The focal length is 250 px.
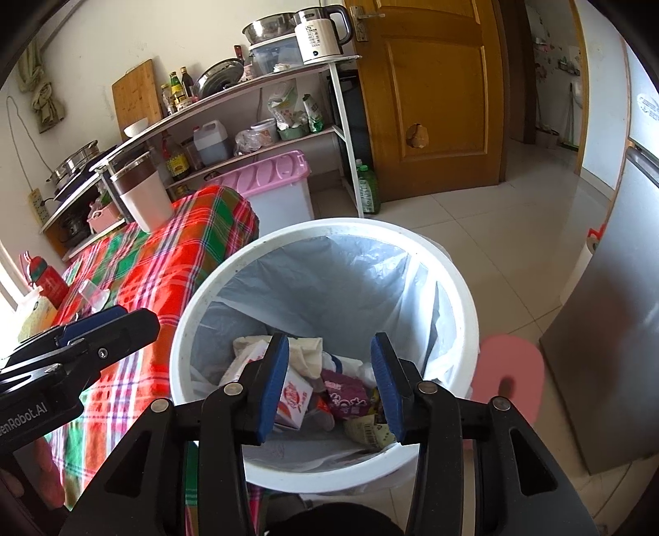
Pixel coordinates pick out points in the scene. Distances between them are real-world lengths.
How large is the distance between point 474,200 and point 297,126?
37.34 inches

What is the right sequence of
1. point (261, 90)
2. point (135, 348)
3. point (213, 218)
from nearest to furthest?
1. point (135, 348)
2. point (213, 218)
3. point (261, 90)

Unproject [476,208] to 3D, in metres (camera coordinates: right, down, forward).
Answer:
(0.730, -0.337, 1.059)

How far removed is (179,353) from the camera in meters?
0.18

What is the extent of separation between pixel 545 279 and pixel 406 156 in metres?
0.81

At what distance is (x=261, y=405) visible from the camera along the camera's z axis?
72 mm

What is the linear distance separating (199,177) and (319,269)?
1.22m

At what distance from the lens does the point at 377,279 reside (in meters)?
0.26

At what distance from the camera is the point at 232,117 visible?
1.05 m

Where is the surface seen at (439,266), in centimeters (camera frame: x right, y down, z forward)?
(8.9, -0.9, 18.8)

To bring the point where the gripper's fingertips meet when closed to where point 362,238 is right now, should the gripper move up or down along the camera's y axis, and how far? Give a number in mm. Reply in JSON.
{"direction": "up", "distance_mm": 75}

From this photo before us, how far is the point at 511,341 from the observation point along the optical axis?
435mm

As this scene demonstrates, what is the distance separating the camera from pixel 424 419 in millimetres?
66

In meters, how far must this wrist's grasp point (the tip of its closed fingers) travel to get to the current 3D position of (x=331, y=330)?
0.18

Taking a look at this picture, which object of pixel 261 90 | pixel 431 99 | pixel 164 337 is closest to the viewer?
pixel 164 337

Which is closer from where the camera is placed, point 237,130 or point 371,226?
point 371,226

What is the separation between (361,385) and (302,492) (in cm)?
13.8

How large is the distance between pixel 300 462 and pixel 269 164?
1.13 metres

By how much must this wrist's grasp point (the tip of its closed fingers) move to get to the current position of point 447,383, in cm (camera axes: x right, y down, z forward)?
(7.2, 2.8, 0.5)

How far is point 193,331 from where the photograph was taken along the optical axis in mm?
202

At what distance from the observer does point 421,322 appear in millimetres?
217

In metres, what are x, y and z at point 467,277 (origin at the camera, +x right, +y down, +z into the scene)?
(0.494, 0.000, 0.799)

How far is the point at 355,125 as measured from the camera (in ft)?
3.30

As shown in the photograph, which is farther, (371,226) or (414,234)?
(371,226)

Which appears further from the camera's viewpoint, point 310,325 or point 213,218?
point 213,218

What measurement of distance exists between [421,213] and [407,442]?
1.17 metres

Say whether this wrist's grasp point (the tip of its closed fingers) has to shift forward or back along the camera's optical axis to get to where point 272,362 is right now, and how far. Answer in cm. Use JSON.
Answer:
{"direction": "back", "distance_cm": 3.4}
